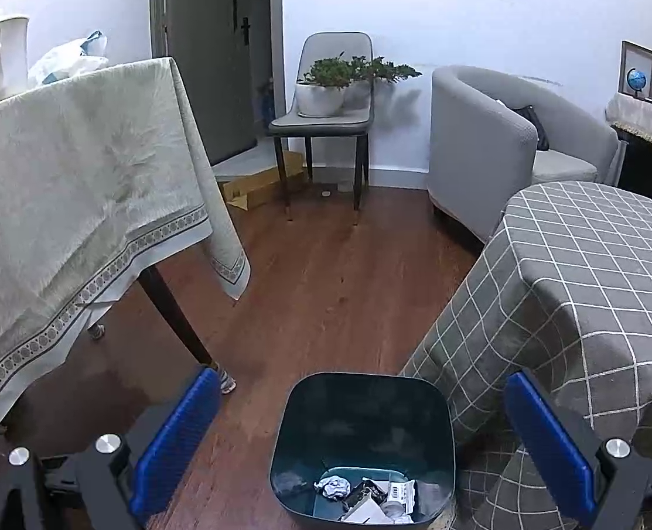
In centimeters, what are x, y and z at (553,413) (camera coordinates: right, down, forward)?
(6.0, 4.0, 7.6)

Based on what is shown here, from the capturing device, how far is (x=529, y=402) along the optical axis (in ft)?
0.285

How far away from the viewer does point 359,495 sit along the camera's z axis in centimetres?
56.2

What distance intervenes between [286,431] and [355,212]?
1.175 meters

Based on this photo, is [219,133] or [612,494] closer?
[612,494]

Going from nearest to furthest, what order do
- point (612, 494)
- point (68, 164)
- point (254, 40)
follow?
point (612, 494) < point (68, 164) < point (254, 40)

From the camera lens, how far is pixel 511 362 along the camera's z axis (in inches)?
12.90

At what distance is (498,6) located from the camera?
124.6cm

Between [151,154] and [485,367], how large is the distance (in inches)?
19.75

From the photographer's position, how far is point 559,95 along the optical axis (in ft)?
4.540

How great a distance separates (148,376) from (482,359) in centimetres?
86.6

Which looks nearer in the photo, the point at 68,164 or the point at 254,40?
the point at 68,164

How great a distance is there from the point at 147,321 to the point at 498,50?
1.888 m

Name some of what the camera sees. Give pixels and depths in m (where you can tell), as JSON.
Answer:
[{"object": "round table", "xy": [651, 290], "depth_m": 0.243}, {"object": "dark teal bin", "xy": [362, 407], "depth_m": 0.548}, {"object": "beige cloth", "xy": [30, 208]}, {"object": "grey armchair", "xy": [504, 138], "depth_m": 0.937}, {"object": "potted plant", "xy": [331, 91], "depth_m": 1.370}]

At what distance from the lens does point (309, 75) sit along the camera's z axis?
4.321 feet

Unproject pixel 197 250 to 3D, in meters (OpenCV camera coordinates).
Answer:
(-0.534, -0.061, 1.431)

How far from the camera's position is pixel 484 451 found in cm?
42.7

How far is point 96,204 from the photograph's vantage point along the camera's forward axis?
0.371 m
